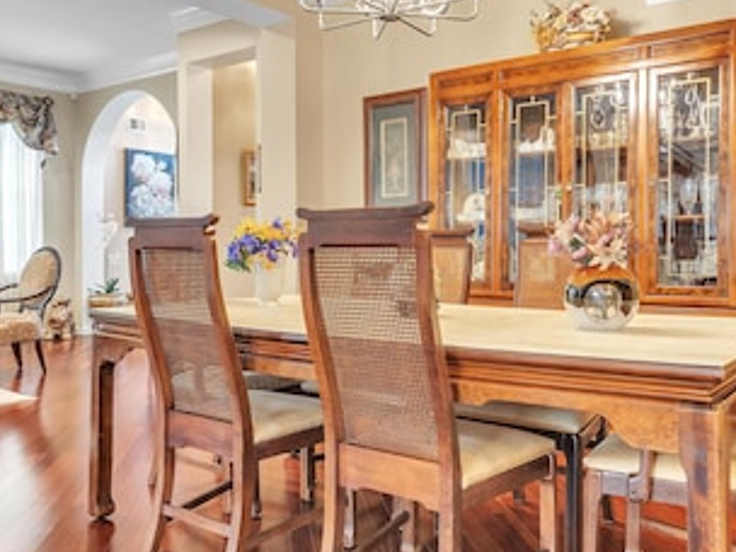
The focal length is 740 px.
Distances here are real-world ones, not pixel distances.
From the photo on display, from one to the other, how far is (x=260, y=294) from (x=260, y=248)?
0.31 m

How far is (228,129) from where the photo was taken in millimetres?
6016

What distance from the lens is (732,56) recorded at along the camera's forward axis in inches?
128

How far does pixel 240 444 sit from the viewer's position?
2164mm

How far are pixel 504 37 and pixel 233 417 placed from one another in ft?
10.0

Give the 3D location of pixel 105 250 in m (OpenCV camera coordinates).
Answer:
(-3.07, -0.31, 8.59)

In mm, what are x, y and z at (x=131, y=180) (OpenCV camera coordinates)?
(-2840, -1158, 8820)

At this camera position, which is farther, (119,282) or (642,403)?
(119,282)

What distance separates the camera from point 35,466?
3445 mm

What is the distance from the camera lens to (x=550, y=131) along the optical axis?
3882mm

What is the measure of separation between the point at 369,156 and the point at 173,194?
5.10m

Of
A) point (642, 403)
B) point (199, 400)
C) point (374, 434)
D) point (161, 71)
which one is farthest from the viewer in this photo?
point (161, 71)

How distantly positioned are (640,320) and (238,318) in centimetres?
130

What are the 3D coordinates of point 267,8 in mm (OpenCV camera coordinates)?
(-659, -1752, 4773)

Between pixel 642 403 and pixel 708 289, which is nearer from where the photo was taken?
pixel 642 403

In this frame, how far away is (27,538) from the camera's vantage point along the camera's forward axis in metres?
2.62

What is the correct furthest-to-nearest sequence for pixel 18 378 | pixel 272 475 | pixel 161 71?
pixel 161 71 → pixel 18 378 → pixel 272 475

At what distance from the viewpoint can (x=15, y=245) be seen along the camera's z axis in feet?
26.0

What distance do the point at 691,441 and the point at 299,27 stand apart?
4.20 m

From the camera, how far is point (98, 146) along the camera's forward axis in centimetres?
828

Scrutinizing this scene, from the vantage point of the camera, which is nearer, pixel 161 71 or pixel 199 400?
pixel 199 400

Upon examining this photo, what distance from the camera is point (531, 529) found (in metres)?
2.65

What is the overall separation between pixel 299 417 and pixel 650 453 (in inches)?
40.7
